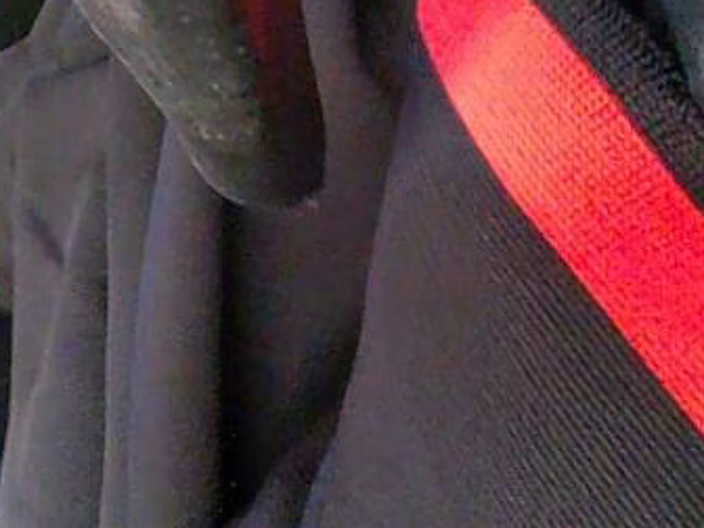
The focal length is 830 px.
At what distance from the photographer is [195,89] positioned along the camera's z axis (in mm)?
71

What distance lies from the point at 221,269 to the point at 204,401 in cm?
1.8

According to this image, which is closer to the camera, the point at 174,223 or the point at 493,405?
the point at 493,405

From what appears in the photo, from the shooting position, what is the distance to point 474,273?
0.080 metres

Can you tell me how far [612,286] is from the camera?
7.2 cm

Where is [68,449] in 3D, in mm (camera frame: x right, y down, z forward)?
(-45, 30, 138)

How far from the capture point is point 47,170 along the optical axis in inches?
7.42

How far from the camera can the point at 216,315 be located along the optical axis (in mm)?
116

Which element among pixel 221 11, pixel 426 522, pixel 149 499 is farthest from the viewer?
pixel 149 499

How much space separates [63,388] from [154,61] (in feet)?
0.293

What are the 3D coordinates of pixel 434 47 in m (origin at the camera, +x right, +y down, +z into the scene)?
(0.008, -0.021, 0.079)

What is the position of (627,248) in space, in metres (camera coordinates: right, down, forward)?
(0.024, -0.001, 0.071)

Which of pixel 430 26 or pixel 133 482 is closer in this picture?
pixel 430 26

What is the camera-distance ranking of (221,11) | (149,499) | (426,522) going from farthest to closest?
(149,499) → (426,522) → (221,11)

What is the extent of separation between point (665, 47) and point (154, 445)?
0.080m

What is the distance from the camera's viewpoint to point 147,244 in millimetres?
119

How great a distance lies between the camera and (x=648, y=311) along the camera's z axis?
7.0 centimetres

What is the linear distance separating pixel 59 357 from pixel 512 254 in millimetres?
95

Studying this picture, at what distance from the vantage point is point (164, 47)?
2.56 inches

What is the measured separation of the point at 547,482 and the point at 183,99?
4.7cm

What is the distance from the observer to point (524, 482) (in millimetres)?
78

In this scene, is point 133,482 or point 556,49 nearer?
point 556,49
